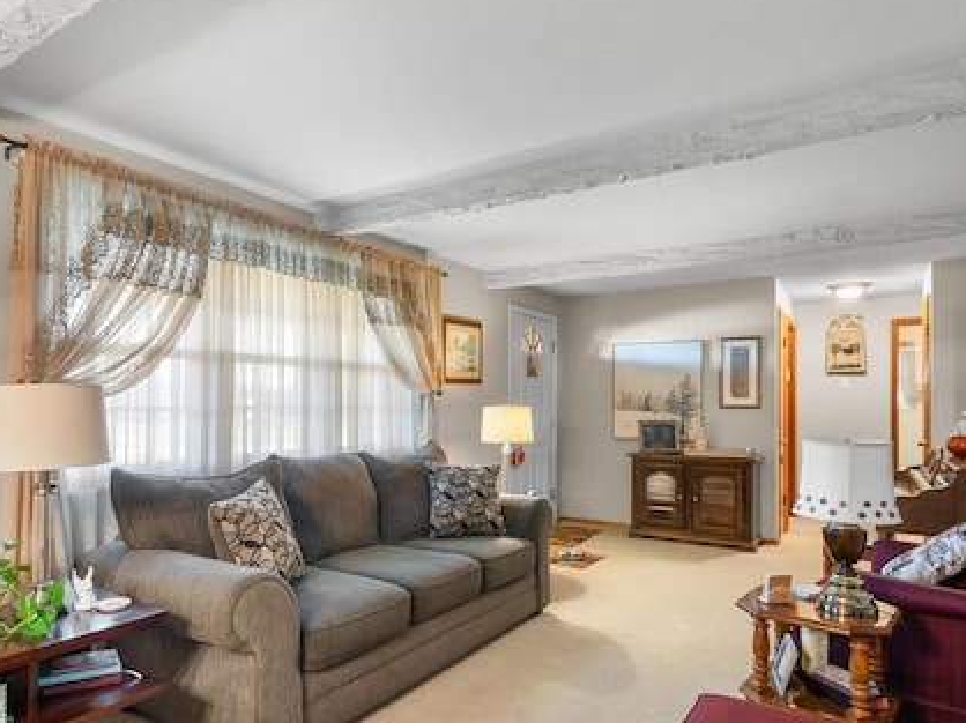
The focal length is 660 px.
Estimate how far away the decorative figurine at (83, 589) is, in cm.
221.9
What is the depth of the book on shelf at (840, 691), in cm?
254.3
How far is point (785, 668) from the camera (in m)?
2.487
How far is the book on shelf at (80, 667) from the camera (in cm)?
214.3
